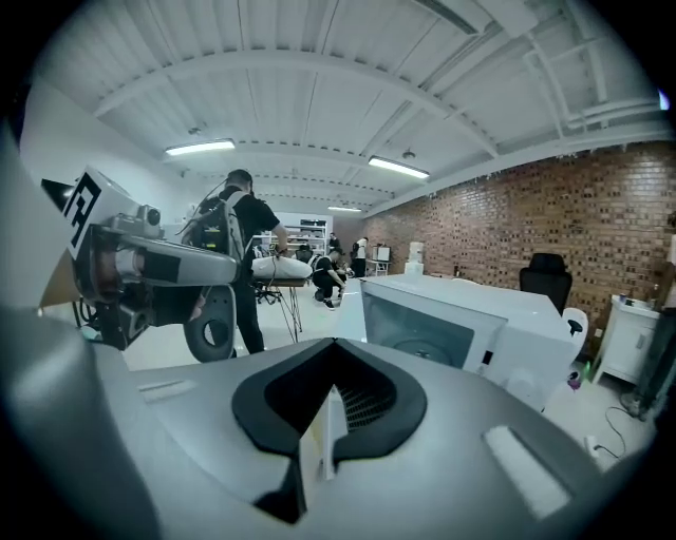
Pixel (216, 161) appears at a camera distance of 2.629 m.
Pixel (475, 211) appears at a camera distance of 2.189 m.
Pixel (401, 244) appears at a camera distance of 4.280 m.
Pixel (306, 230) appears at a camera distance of 5.036 m.
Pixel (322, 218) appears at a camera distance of 5.137 m.
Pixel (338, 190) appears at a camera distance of 4.350 m.
